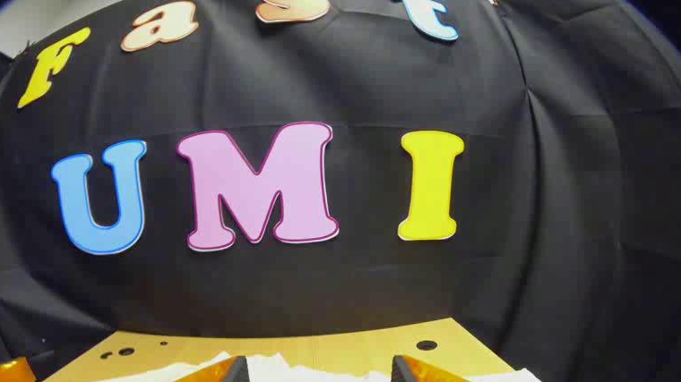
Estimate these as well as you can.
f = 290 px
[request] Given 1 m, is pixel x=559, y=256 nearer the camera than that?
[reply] yes
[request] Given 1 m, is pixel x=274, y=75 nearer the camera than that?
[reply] yes
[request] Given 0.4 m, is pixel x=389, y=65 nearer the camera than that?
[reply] no
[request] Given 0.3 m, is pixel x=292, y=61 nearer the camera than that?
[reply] no
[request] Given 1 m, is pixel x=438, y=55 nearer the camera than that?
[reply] yes
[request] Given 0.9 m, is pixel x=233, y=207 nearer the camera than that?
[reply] yes
